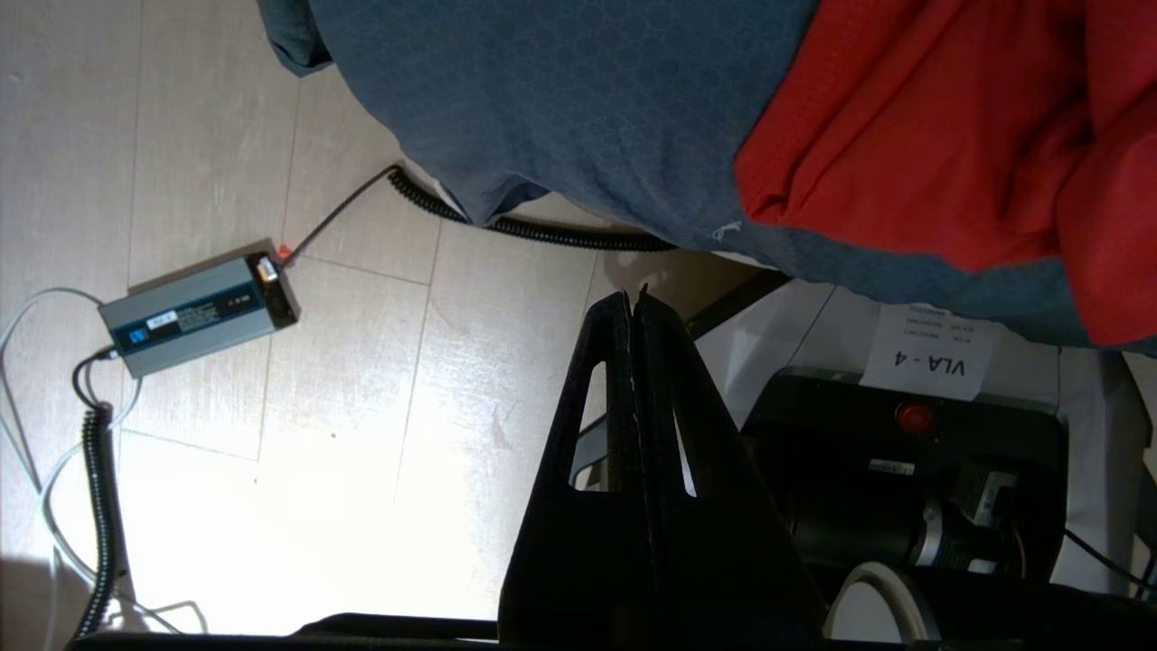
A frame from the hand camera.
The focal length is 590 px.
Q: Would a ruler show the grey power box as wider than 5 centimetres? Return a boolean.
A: true
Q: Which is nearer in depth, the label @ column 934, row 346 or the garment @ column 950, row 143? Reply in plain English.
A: The garment.
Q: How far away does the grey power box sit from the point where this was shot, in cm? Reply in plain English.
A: About 75.5 centimetres.
